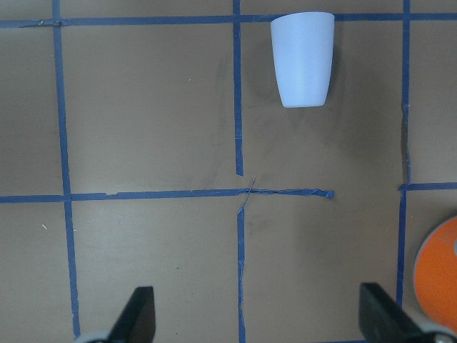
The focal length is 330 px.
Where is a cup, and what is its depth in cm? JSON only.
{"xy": [303, 61], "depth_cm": 39.9}
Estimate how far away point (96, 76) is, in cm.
45.4
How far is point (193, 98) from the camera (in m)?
0.46
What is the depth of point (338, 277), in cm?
49.8
